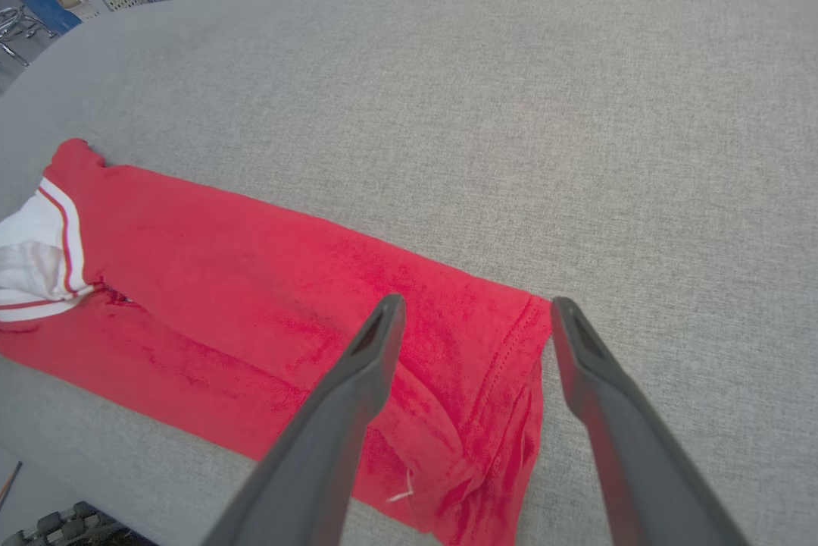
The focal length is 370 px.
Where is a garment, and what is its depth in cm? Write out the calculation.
Location: (245, 288)
Endpoints: (225, 448), (308, 216)
Apparent size = √((308 − 225)² + (448 − 216)²) = 246 px
Real size ≈ 14.1 cm
Distance from the camera = focal length × real size / apparent size = 370 × 14.1 / 246 = 21.2 cm
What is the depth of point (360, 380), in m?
0.077
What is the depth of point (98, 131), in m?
0.331
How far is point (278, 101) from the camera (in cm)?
29.2
